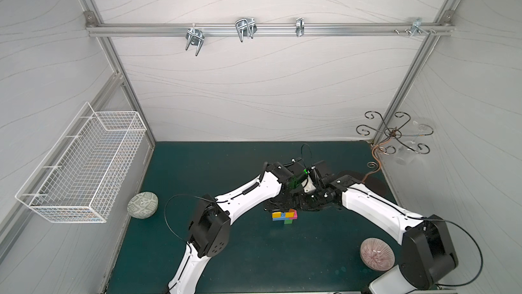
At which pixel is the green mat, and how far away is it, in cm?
(343, 249), 86.5 cm
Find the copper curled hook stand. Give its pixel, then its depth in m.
(389, 134), 0.824 m
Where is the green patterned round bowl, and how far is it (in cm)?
(141, 205), 97.8 cm
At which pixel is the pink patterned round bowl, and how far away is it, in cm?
(374, 251), 84.7 cm
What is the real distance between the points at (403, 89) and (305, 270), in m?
0.856
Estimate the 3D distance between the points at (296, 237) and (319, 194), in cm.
31.6
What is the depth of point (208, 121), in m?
1.179
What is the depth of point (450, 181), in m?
0.804
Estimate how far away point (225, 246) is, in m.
0.576
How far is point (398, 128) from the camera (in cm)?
83.7
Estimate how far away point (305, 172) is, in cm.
73.9
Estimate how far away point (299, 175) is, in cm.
72.9
